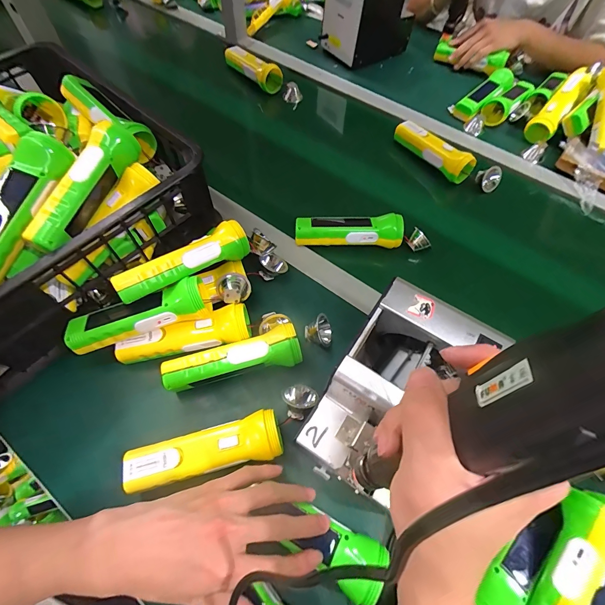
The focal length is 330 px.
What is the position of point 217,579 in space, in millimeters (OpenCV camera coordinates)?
(-64, 211, 249)

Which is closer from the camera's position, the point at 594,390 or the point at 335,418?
the point at 594,390

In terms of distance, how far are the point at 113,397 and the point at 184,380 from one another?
0.111m

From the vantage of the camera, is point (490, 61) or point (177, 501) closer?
point (177, 501)

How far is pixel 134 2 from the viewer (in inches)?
40.72

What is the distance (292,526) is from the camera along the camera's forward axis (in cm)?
29.4

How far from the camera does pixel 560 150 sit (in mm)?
636

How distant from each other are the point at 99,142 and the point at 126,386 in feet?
0.967

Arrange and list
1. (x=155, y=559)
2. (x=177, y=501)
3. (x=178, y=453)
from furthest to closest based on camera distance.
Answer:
(x=178, y=453) → (x=177, y=501) → (x=155, y=559)

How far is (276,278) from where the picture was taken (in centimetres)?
48.6

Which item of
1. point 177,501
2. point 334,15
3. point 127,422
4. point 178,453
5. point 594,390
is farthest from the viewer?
point 334,15

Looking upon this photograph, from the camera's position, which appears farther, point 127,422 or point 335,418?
point 127,422

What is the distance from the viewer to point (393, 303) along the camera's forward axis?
0.309 metres

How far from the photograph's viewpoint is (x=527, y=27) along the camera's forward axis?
752 millimetres

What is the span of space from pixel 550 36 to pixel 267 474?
1104mm

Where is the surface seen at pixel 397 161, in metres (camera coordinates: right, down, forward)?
(0.190, -0.280, 0.649)

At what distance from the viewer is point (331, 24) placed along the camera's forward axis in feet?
2.491

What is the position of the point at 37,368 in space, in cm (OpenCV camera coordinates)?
(-33.3, 8.3, 41.0)

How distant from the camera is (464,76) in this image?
808 mm

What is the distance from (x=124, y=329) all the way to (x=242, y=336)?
135mm

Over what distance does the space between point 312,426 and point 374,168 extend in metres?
0.537

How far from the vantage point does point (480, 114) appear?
0.679 metres

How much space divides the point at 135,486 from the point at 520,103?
0.956 meters
